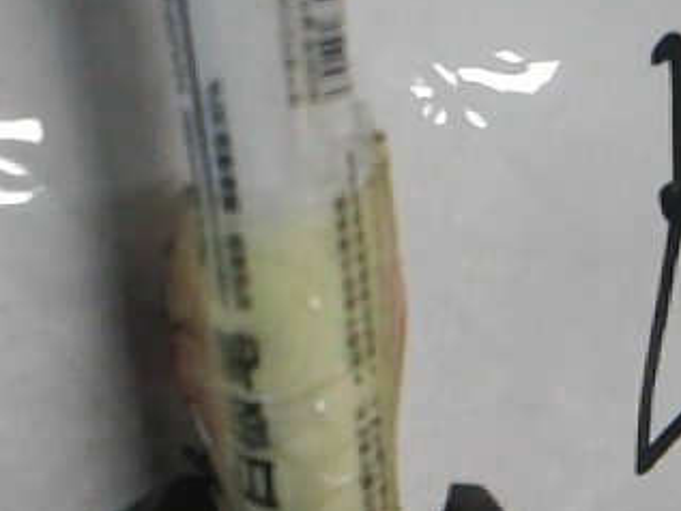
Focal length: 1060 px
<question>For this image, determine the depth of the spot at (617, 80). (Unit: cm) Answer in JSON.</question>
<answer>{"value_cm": 15.3}</answer>
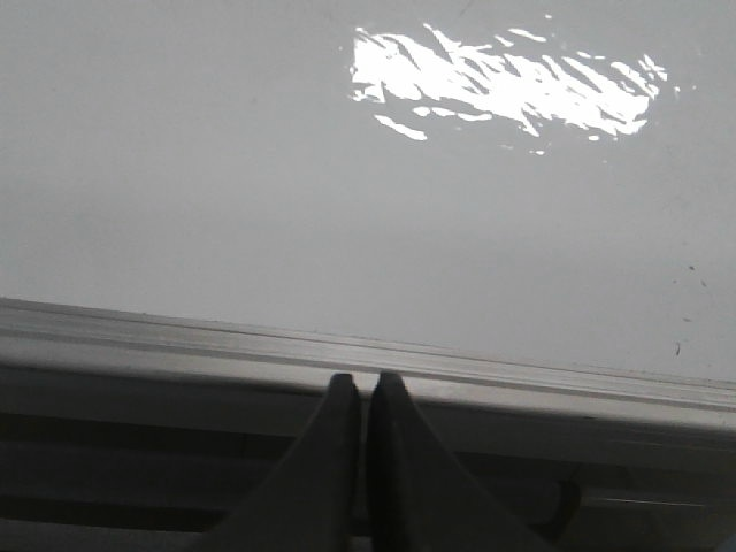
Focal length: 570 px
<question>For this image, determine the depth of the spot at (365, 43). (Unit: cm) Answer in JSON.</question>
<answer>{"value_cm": 20.9}</answer>
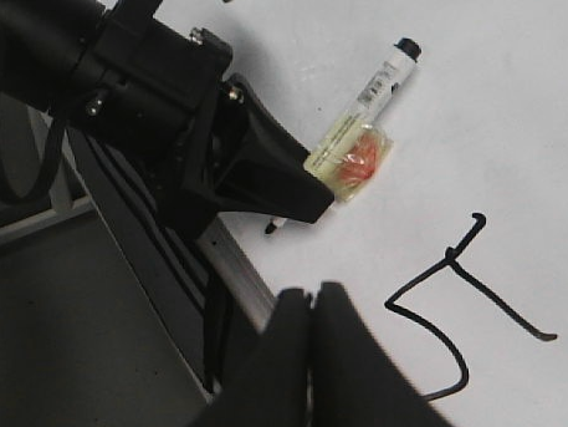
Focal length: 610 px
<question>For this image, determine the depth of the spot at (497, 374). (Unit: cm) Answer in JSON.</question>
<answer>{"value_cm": 28.3}</answer>
